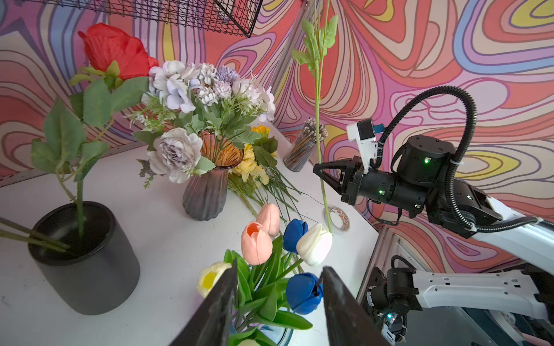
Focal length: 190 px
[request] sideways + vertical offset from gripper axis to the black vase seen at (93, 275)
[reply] left: 0.233 m and down: 0.133 m
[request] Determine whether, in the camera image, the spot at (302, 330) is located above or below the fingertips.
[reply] below
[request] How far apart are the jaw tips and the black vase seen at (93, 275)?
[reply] about 0.285 m
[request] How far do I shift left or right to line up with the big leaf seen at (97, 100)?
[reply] left: 0.197 m
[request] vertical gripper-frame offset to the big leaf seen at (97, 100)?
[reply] up: 0.057 m
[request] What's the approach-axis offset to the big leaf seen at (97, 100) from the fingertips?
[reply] about 0.157 m
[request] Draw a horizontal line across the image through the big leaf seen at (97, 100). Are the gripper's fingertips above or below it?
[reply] below
